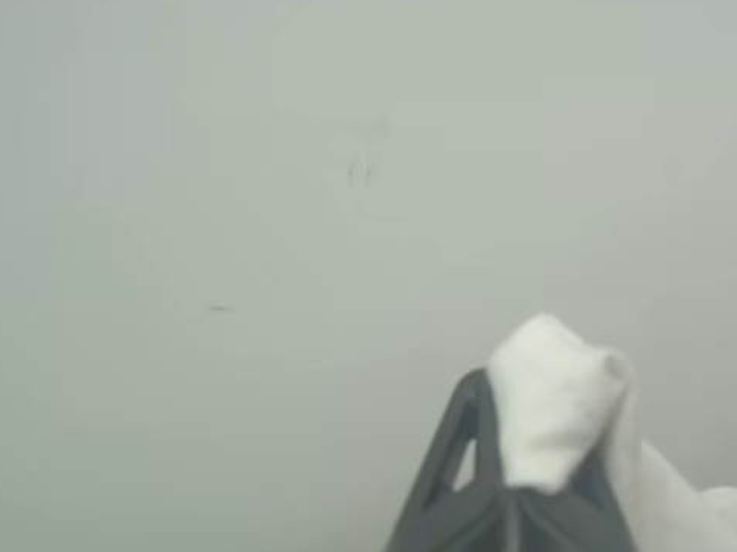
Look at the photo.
- checking depth order, the point at [68, 458] or the point at [368, 5] nearer the camera?
- The point at [368, 5]
- The point at [414, 143] — depth?
- 21.5 inches
- Depth of the point at [193, 469] from the viewer?
- 23.9 inches
- Quick check: how far is the point at [734, 431] from the point at [403, 186]?
- 13.6 inches
